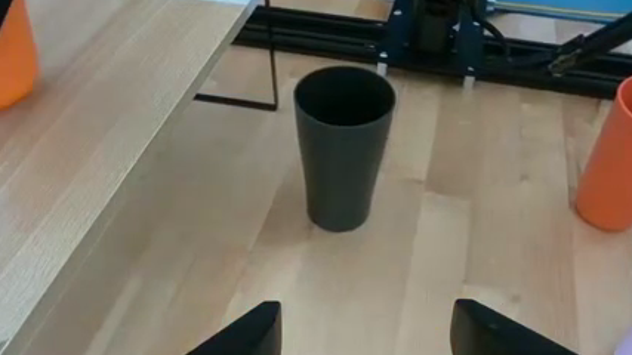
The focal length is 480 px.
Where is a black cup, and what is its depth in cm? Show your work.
Location: (344, 98)
Opposite edges: (344, 67), (344, 230)
Span in pixels = 230 - 67 = 163 px
Physical span ~ 14.2 cm
Depth = focal length * physical span / span in pixels = 480 * 14.2 / 163 = 41.8 cm
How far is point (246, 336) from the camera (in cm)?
8.5
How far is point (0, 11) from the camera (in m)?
0.256
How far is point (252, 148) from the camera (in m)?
0.527
